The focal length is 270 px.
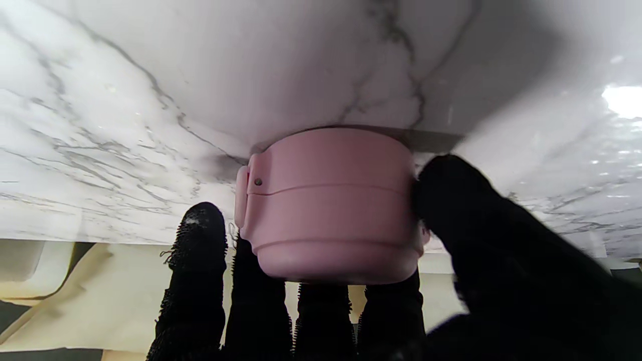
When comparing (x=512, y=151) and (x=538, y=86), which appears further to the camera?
(x=512, y=151)

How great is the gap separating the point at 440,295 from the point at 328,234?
0.66m

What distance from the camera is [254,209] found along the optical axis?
0.09 meters

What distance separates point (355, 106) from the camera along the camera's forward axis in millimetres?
81

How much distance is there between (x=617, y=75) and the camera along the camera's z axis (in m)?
0.07

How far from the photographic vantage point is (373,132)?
0.09m

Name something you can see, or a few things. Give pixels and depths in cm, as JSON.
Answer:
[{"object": "pink lid", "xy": [328, 200], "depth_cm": 7.7}]

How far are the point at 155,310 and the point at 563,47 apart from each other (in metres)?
0.51

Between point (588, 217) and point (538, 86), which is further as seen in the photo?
point (588, 217)

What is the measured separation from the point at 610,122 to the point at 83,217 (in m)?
0.32

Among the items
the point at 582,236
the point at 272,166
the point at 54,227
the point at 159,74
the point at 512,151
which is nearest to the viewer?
the point at 159,74

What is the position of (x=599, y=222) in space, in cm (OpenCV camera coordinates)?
(25.4, 3.5, 23.9)

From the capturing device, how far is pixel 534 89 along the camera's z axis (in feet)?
0.24

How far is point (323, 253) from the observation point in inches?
2.98

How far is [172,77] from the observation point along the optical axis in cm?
6.9

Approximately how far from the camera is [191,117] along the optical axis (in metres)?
0.09

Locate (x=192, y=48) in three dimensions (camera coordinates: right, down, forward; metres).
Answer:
(-0.027, -0.030, 0.061)

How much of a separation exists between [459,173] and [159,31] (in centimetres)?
7.9
